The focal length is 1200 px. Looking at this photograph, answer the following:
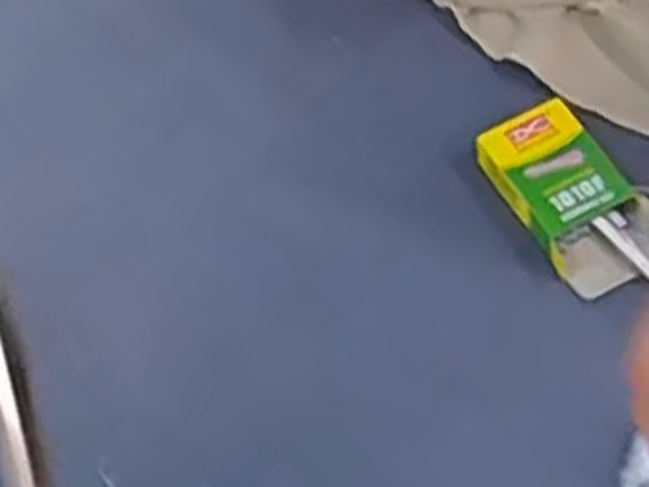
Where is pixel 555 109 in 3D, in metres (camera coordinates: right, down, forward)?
(0.181, -0.105, 0.927)

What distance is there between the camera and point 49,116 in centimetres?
106.3

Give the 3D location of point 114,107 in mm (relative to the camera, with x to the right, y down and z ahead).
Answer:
(-179, -117, 1047)

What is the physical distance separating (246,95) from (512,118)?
23.1 cm

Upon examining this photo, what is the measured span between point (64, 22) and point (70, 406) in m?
0.41

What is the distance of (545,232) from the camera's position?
0.89m

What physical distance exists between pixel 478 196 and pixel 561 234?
74 mm

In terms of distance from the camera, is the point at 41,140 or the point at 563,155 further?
the point at 41,140

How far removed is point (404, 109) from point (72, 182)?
0.931 feet

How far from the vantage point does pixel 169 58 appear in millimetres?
1060

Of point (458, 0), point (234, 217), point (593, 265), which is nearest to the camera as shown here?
point (593, 265)

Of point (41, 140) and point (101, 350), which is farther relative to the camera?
point (41, 140)

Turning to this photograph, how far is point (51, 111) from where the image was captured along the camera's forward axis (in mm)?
1070

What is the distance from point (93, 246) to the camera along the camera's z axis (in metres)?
0.98

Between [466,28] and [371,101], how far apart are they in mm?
117

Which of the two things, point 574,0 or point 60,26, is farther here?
point 60,26

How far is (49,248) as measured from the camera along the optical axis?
3.257ft

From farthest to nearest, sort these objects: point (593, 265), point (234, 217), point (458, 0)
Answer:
point (458, 0) → point (234, 217) → point (593, 265)

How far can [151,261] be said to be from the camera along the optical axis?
3.193 feet

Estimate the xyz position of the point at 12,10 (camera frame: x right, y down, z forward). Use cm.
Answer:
(-29.6, -22.2, 116.9)

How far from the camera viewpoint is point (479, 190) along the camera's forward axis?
0.92 meters

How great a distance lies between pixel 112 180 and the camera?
101.2 cm

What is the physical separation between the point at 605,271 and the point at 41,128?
0.50m
